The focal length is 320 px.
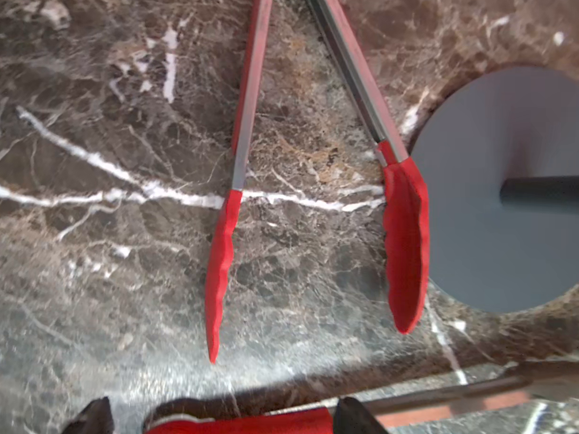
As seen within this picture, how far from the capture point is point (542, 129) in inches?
9.18

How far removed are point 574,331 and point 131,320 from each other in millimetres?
290

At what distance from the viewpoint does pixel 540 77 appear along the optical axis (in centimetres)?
23.1

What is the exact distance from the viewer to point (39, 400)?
0.172 meters

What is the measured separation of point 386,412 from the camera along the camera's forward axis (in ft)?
0.673

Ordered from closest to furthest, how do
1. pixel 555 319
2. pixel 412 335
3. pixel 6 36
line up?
1. pixel 6 36
2. pixel 412 335
3. pixel 555 319

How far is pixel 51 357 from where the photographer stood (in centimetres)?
17.3

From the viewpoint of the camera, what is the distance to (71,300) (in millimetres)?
174

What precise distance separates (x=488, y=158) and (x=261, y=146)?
0.137 meters

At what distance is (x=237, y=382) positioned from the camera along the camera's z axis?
0.203 metres

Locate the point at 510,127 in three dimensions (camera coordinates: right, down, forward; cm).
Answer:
(12.8, -4.9, 22.8)

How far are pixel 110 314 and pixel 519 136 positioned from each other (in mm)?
271

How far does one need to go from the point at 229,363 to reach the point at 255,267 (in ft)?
0.203

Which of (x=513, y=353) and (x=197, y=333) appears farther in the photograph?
(x=513, y=353)

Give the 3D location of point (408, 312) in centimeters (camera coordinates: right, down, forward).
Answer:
(6.4, 5.1, 19.7)

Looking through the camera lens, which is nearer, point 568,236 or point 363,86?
point 363,86

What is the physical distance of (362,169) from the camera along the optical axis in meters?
0.214

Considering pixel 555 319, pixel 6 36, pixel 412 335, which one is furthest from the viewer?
pixel 555 319

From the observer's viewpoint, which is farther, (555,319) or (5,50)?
(555,319)

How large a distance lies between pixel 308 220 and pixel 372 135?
5.9 centimetres

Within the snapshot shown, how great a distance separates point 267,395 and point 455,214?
0.524 ft

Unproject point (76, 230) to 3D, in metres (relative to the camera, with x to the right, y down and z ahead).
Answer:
(-0.131, 0.007, 0.173)

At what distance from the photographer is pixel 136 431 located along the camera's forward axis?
188mm
